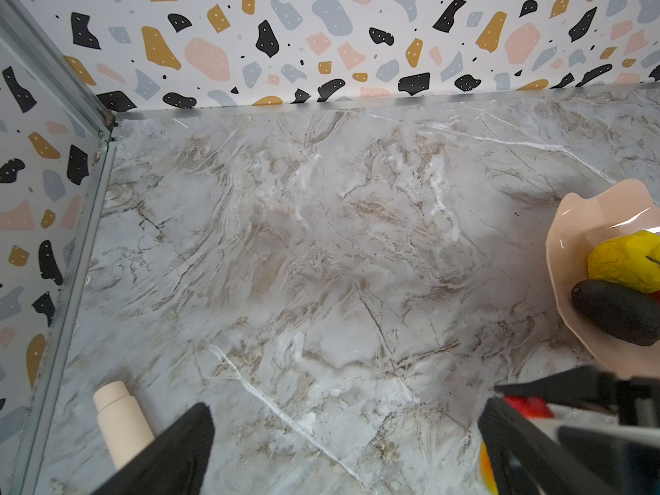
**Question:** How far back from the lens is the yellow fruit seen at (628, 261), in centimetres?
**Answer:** 28.3 cm

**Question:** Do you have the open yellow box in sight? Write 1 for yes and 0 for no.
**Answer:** 0

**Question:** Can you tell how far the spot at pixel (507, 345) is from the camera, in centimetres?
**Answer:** 30.9 cm

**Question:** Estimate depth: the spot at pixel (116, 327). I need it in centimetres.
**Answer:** 32.0 cm

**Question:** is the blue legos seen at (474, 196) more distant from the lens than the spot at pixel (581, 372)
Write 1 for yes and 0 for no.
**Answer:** not in view

